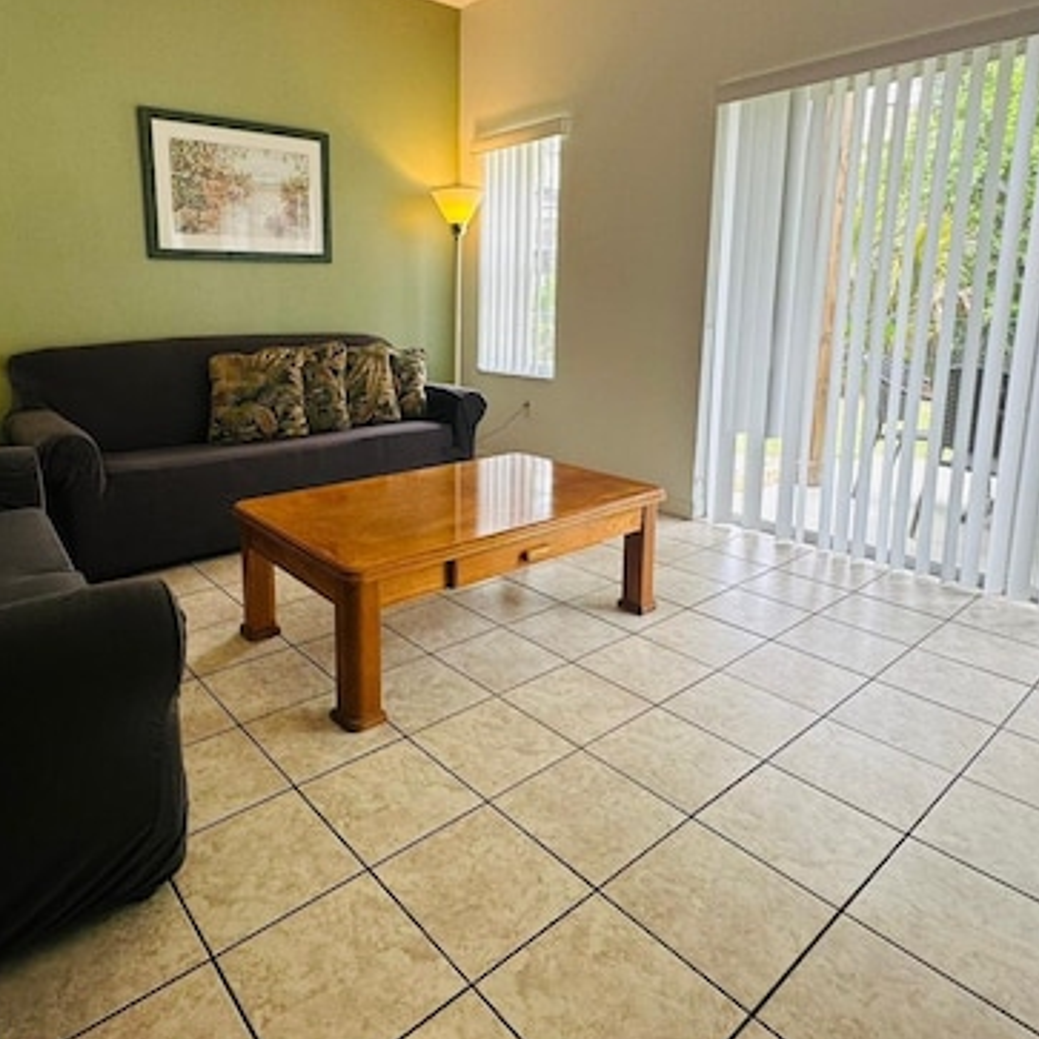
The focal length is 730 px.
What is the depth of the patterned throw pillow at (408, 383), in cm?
372.7
